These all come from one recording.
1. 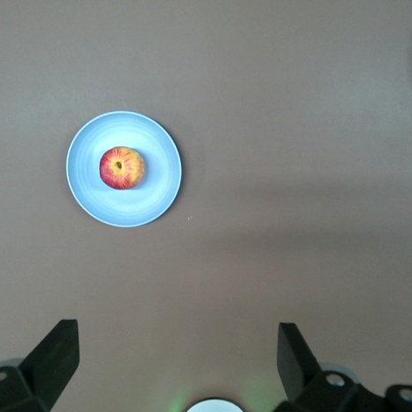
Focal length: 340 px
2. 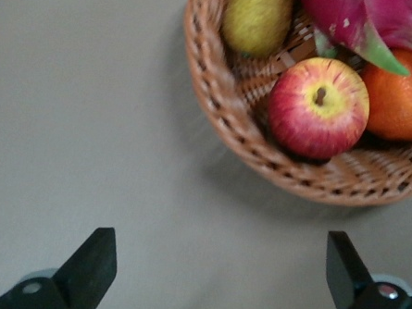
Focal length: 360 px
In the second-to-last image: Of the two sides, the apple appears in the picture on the left.
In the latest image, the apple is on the right.
